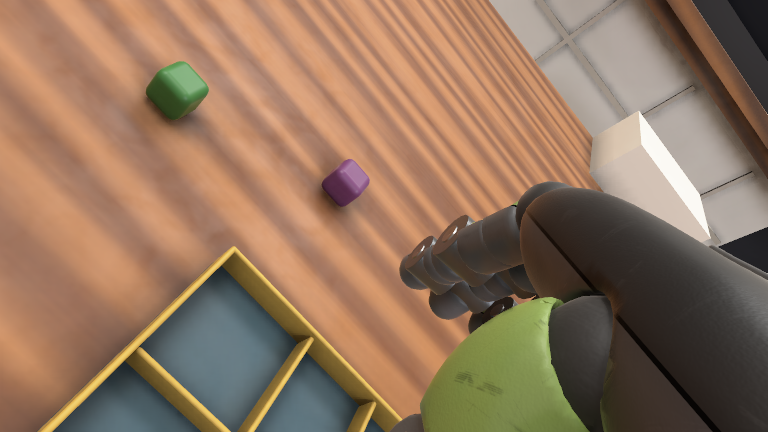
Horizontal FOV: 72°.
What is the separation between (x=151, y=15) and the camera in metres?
0.36

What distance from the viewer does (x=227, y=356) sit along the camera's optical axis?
0.901ft

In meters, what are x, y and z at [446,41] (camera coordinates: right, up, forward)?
(0.083, 0.232, 0.707)

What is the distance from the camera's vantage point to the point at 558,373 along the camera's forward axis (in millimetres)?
83

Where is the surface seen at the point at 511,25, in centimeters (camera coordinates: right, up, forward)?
(28.3, 42.3, 118.3)

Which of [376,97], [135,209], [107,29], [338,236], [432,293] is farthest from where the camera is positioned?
[376,97]

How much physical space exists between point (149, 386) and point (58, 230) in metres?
0.09

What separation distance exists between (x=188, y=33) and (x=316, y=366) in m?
0.24

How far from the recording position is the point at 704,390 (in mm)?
62

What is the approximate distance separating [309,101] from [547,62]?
0.91 metres

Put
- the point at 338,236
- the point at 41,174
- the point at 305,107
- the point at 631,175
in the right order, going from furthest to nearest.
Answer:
the point at 631,175 → the point at 305,107 → the point at 338,236 → the point at 41,174

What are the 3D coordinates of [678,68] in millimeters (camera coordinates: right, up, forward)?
(615, 308, 1111)

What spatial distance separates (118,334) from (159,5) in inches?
9.23

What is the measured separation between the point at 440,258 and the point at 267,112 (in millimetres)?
262

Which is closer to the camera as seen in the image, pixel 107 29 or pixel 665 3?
pixel 107 29

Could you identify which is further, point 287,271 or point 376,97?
point 376,97

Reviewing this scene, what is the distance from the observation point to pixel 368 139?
1.540 feet

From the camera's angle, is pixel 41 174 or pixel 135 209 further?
pixel 135 209

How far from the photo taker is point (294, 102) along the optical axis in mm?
421

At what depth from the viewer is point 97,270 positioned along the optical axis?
255 mm

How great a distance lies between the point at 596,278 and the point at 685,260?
0.046 feet

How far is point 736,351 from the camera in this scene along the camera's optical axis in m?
0.06

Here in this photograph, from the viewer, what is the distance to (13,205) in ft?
0.80
